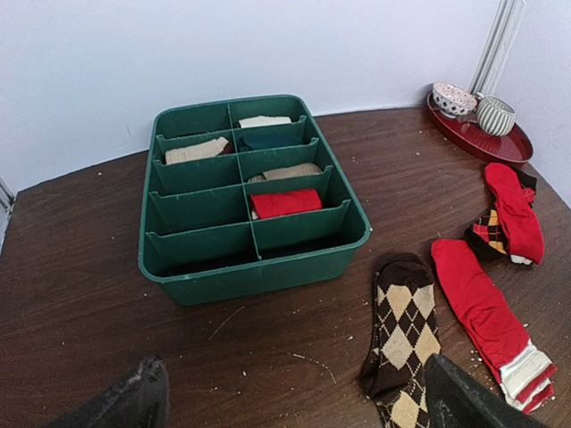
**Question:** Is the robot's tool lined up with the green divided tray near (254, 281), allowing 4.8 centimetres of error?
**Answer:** Nope

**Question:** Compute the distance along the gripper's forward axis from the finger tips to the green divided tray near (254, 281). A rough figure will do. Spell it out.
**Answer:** Eighteen centimetres

